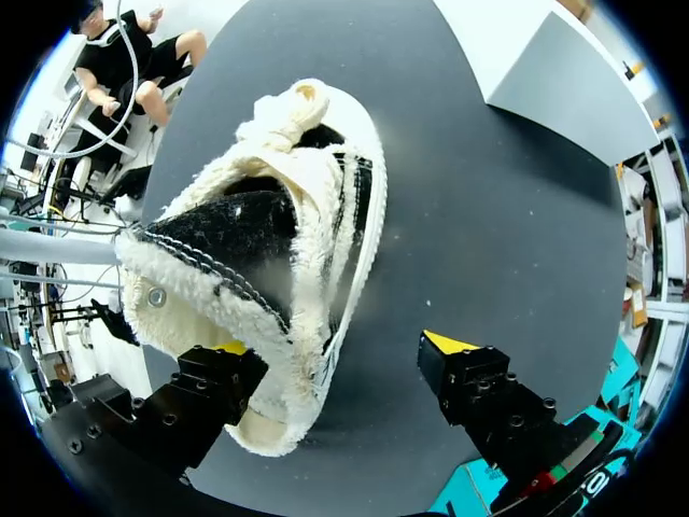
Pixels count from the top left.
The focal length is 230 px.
Judging by eye, point <463, 75> is 162 millimetres from the camera.
Relative to the camera, point <421, 288> sits at a depth of 156 millimetres.
Point <420, 241> lies at a distance from point <421, 288> of about 33 millimetres.
Along the camera's viewing axis, point <293, 81> is 171 millimetres out.
